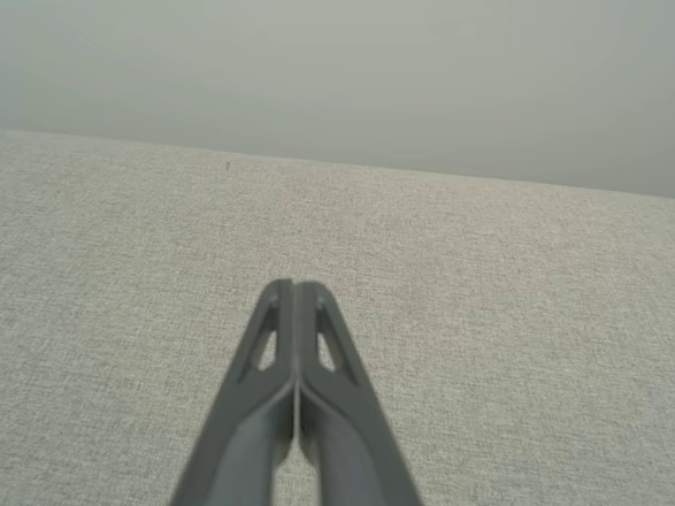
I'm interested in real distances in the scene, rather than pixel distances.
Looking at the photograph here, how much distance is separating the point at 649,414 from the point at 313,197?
9.31 inches

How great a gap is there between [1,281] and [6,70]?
0.506m

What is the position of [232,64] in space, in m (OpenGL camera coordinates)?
(-0.119, 0.215, -0.630)

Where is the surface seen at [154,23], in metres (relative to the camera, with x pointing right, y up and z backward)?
(-0.205, 0.259, -0.611)

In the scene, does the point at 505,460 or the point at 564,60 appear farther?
the point at 564,60

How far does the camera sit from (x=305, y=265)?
33.7 centimetres

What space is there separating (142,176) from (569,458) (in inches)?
12.71

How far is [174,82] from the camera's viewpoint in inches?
25.66

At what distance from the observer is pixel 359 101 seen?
64.2 cm

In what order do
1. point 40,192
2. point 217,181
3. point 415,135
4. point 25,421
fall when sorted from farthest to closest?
point 415,135 → point 217,181 → point 40,192 → point 25,421

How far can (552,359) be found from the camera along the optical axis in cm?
30.3

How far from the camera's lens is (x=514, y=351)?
30.3 centimetres

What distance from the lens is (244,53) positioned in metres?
0.620

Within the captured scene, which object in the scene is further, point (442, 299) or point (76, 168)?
point (76, 168)

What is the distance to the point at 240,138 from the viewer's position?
2.258 ft

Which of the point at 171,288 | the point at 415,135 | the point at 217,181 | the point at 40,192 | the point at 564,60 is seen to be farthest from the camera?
the point at 415,135

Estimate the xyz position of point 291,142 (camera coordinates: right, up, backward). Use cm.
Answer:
(-5.7, 13.5, -68.4)

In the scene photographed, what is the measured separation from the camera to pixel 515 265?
1.197 ft

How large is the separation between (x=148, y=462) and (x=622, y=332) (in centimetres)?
25.9

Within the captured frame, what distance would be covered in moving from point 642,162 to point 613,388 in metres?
0.439

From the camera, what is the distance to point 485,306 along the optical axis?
1.077ft

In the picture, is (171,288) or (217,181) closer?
(171,288)

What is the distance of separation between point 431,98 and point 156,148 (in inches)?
12.43
